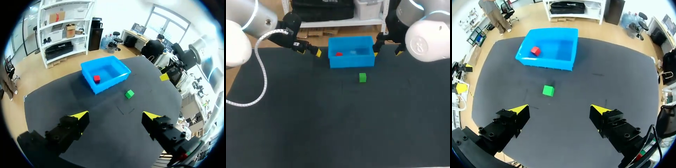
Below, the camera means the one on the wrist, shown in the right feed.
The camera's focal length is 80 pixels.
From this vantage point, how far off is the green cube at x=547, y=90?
I'd estimate 27.4 centimeters.
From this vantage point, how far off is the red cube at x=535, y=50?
I'd estimate 31.9 centimeters.
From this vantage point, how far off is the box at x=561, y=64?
I'd estimate 26.6 centimeters.
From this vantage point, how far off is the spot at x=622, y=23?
I'd estimate 113.4 centimeters.
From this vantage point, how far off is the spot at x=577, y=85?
I'd estimate 29.7 centimeters.
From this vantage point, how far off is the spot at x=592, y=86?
I'd estimate 28.9 centimeters.
